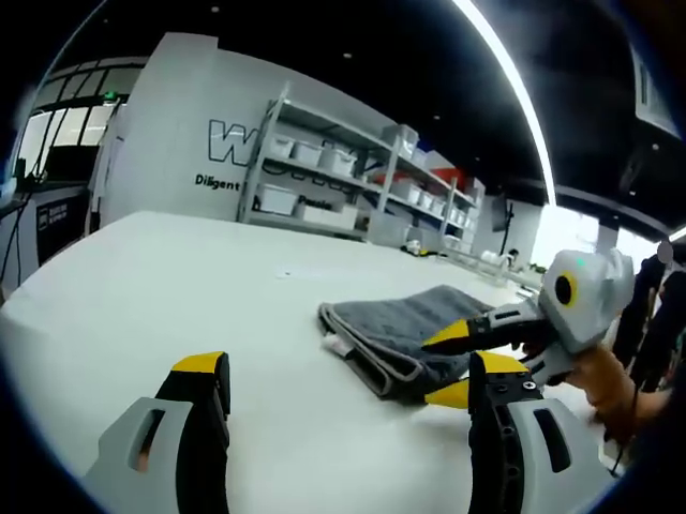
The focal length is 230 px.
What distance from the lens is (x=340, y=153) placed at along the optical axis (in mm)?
2193

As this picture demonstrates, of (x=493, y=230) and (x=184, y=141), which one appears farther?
(x=493, y=230)

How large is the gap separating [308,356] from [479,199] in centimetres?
557.3

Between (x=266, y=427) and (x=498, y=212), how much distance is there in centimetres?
258.0

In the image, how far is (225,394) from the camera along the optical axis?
0.280ft

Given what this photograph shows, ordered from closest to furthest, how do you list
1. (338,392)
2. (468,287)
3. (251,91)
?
1. (338,392)
2. (468,287)
3. (251,91)

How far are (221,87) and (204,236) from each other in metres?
2.382

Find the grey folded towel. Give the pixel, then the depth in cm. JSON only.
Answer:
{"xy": [405, 334], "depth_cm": 24.7}

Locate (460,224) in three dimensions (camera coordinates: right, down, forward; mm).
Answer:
(2189, -625, 4017)

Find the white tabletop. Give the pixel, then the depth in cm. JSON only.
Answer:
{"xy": [193, 289], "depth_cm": 25.8}

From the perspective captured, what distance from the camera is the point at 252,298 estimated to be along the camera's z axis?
0.296 metres

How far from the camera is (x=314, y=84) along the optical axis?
2.329 metres

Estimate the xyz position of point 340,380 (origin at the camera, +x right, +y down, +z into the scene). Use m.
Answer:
(-0.007, 0.113, 0.185)

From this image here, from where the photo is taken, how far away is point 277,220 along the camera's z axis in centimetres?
214.9

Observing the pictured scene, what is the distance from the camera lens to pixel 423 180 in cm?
356.1

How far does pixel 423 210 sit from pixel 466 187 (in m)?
2.401

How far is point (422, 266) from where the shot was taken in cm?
99.9

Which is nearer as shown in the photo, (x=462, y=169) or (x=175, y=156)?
(x=175, y=156)

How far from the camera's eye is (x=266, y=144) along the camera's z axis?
67.80 inches
